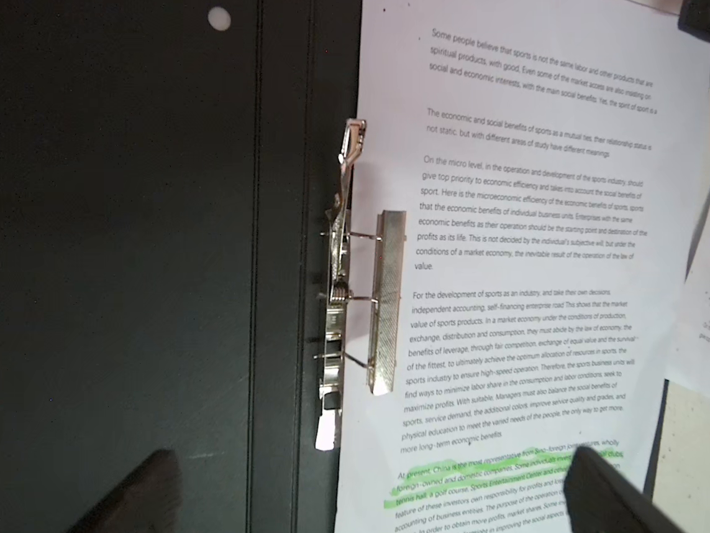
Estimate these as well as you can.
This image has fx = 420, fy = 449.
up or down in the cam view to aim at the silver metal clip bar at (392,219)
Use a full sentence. In this camera frame, the fingers aim at the silver metal clip bar at (392,219) once they move up.
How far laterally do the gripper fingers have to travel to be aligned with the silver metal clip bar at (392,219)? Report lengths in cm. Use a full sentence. The left/right displacement of the silver metal clip bar at (392,219) relative to the tool tip is 1.3 cm to the right.
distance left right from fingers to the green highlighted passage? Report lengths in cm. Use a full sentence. The left-right offset of the green highlighted passage with respect to the end effector is 3.5 cm to the right.
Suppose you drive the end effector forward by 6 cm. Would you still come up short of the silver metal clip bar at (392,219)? yep
